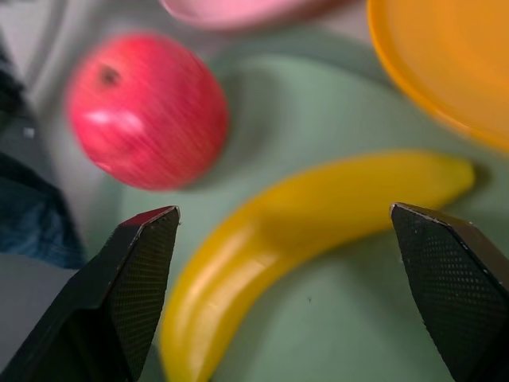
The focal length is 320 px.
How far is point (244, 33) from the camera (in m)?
0.193
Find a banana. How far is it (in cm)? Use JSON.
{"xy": [332, 204], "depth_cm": 12.2}
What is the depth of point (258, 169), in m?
0.162
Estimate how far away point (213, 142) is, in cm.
16.3
